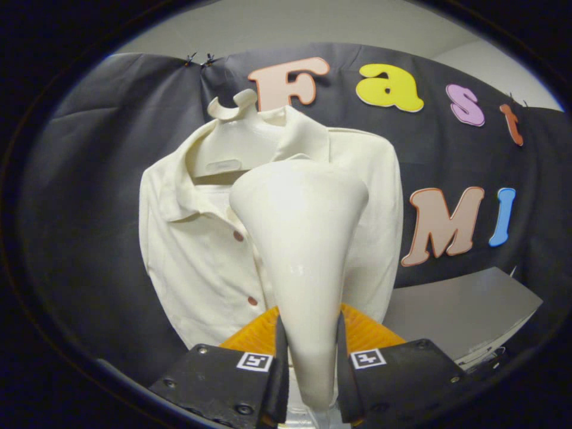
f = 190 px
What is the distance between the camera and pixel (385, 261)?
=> It's 0.194 m away.
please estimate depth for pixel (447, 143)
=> That's 0.418 m.
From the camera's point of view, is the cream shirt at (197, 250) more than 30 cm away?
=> no
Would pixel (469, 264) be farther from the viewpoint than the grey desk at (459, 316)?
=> yes
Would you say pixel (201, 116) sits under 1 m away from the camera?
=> yes
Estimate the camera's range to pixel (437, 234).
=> 0.487 m, roughly.
